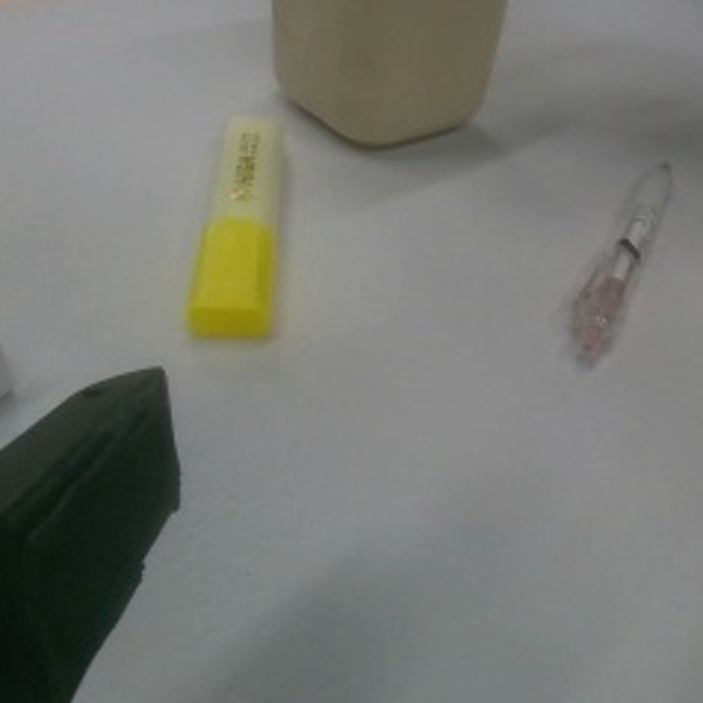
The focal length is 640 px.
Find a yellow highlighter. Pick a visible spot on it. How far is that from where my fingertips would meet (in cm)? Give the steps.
Where the fingertips would meet: at (450, 397), depth ≈ 11.4 cm
Yellow highlighter: at (231, 285), depth ≈ 18.8 cm
Forward = object depth - fingertip depth = 18.8 - 11.4 = 7.4 cm
Right of the fingertips ≈ -5.8 cm
Down from the fingertips ≈ -2.8 cm
Total distance = sqrt(forward^2 + right^2 + down^2) = sqrt(7.4^2 + (-5.8)^2 + (-2.8)^2) = 9.8 cm
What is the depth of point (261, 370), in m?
0.184
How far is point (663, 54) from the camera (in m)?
0.423
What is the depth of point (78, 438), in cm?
7.1
